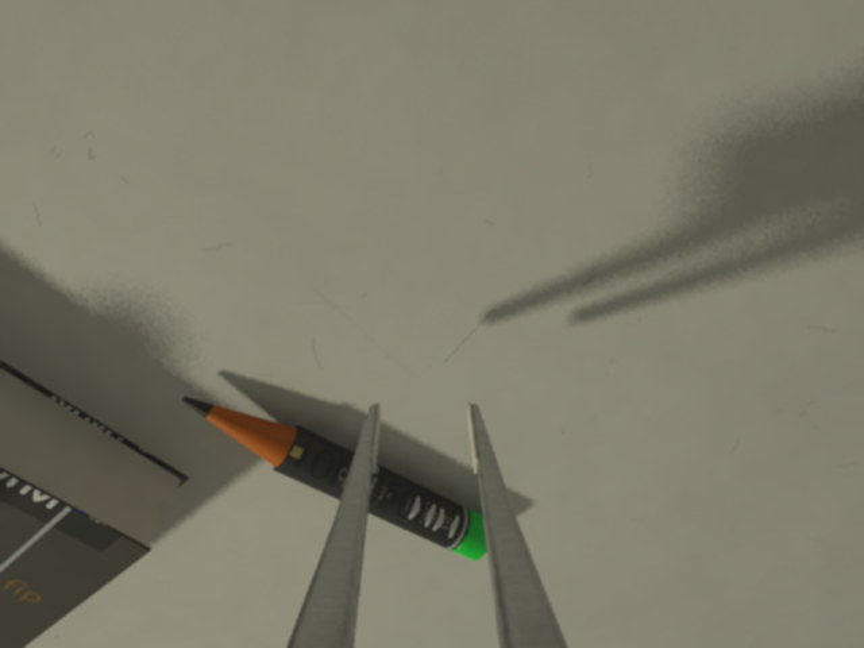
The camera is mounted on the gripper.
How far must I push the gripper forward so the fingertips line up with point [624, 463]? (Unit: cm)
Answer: 2.6 cm
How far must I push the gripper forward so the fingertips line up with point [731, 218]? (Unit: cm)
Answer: 2.8 cm
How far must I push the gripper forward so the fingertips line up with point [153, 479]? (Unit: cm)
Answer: 1.9 cm
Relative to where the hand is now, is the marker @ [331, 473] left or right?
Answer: Left
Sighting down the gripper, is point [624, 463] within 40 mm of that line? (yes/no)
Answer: No
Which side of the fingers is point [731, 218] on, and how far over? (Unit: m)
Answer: 0.089 m to the right
